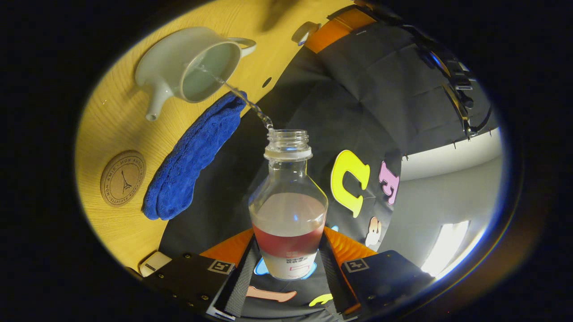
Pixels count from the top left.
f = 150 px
Is pixel (315, 79) located more distant from the camera compared to pixel (391, 172)? True or false?
=> False.
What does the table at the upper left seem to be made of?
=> Light-colored wood
How far back from the blue towel at (187, 155) is pixel (199, 150) along the optical axis? Report lengths in m.
=> 0.04 m.
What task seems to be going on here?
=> Pouring water into a bottle
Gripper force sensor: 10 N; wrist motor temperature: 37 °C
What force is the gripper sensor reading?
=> The gripper force sensor is reading 10 N.
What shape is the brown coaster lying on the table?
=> The brown coaster is round.
